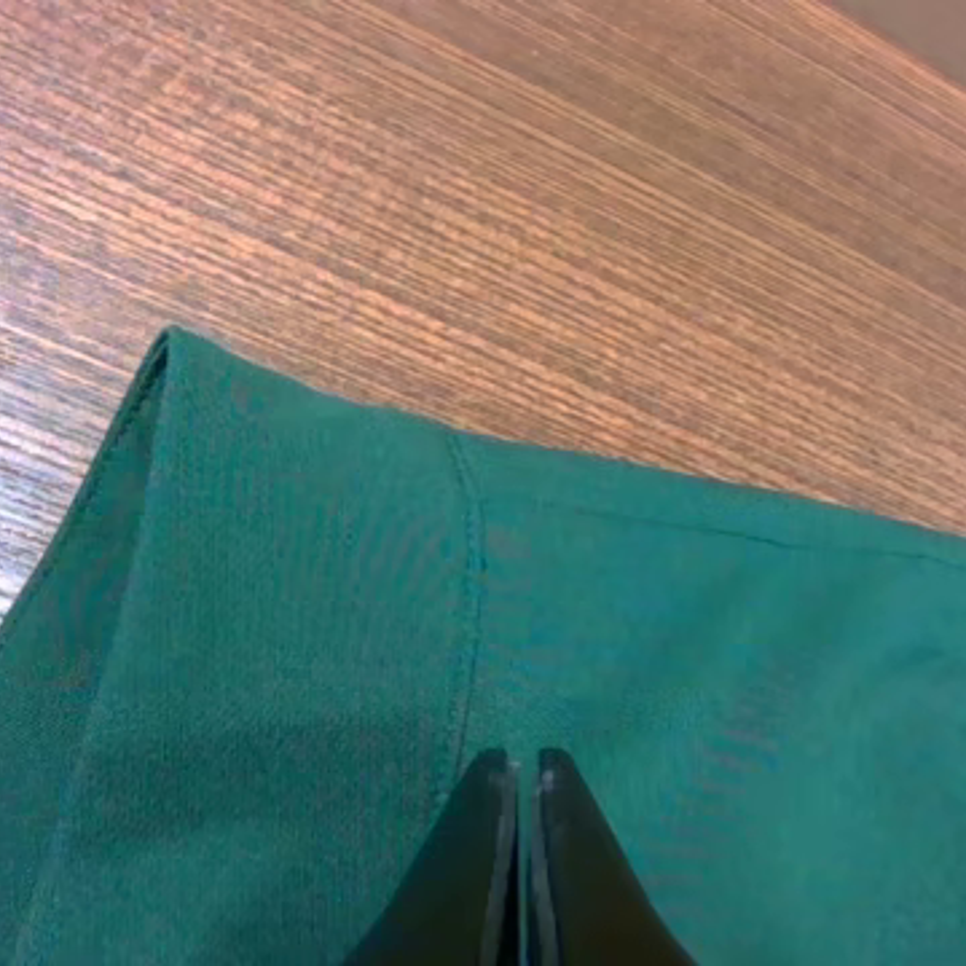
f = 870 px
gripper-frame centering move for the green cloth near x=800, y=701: 0.046 m right / 0.026 m down
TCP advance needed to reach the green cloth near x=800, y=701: 0.046 m
